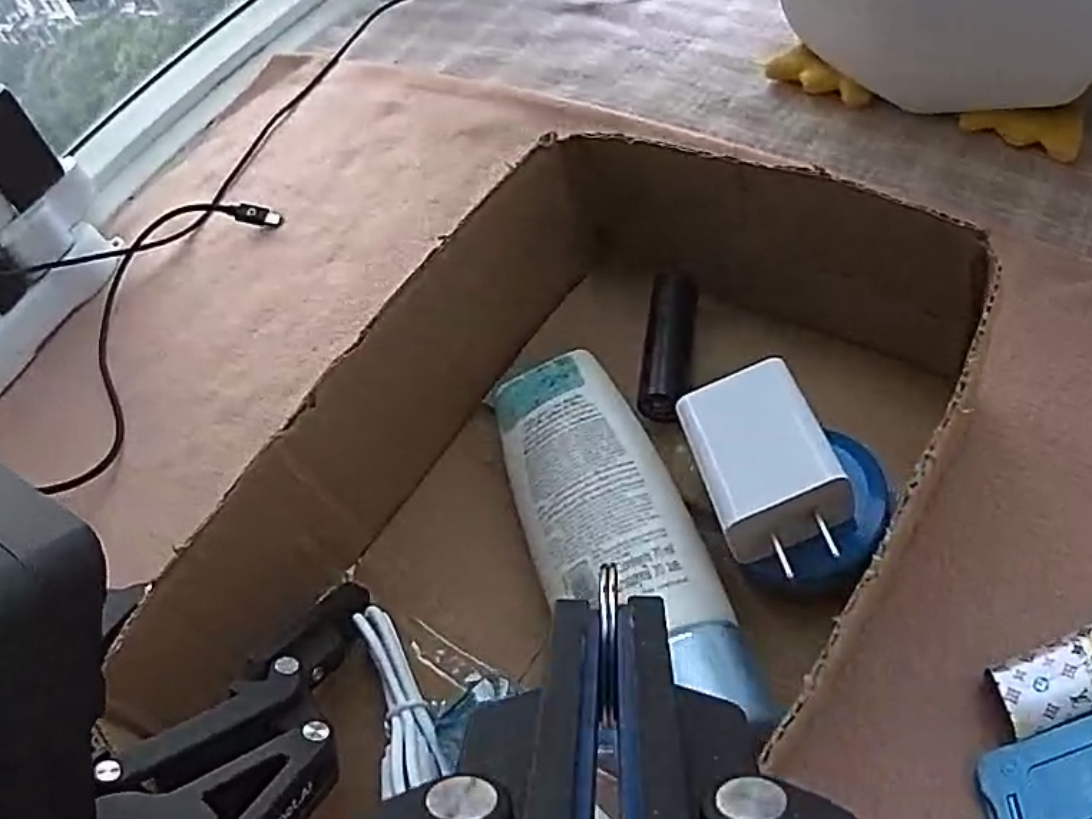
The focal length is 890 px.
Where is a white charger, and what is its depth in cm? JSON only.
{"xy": [773, 471], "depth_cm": 22.7}
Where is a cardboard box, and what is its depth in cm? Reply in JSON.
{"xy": [383, 476], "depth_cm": 29.6}
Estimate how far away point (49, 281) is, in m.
0.43
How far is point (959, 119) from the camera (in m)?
0.36
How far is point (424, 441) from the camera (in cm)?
30.7
